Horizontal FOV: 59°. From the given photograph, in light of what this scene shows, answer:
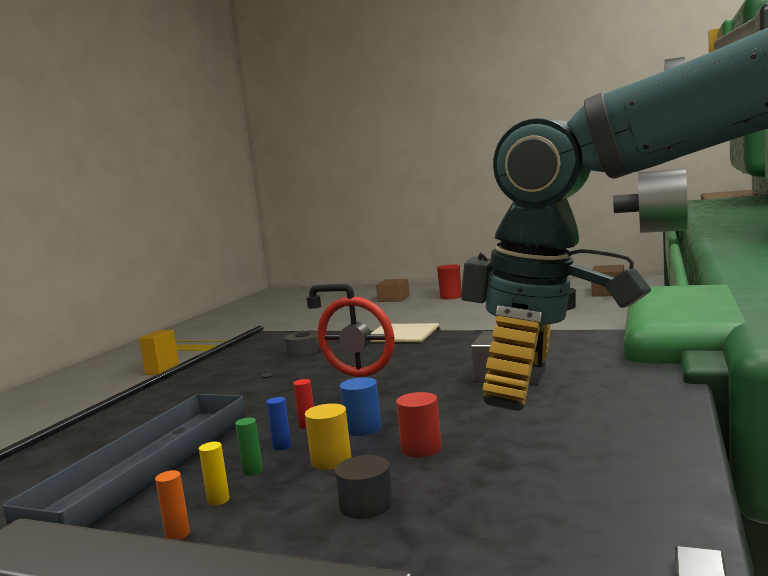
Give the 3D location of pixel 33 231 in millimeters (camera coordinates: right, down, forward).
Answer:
(-2631, -424, 5070)

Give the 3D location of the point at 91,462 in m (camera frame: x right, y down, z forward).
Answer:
(-0.504, 0.301, 1.165)

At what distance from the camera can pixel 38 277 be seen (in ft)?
16.731

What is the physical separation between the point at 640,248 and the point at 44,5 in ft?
18.209

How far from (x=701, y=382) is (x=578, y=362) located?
0.279 meters

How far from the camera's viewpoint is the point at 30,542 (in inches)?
17.40

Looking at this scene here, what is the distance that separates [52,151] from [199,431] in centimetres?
476.5

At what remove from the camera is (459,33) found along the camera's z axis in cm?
670.0

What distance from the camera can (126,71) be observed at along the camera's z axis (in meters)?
6.015

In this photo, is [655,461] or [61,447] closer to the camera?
[655,461]

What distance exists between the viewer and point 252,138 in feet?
25.527

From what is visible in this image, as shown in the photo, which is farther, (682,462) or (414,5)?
(414,5)

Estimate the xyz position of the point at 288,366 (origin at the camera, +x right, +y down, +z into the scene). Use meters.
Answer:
(-0.248, 0.204, 1.754)

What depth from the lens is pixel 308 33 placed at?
727.3 cm

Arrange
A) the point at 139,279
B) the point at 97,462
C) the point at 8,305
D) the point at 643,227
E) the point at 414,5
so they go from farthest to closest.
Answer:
the point at 414,5 > the point at 139,279 > the point at 8,305 > the point at 643,227 > the point at 97,462

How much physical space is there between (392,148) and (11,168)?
3665 mm

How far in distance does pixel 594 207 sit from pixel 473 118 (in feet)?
4.903

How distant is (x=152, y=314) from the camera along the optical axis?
20.469ft

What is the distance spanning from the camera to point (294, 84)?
745.3cm

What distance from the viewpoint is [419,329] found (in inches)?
76.19

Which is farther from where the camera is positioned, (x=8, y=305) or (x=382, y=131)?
(x=382, y=131)

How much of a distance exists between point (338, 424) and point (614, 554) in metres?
0.476

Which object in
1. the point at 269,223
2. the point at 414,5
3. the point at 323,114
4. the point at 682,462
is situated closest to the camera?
the point at 682,462
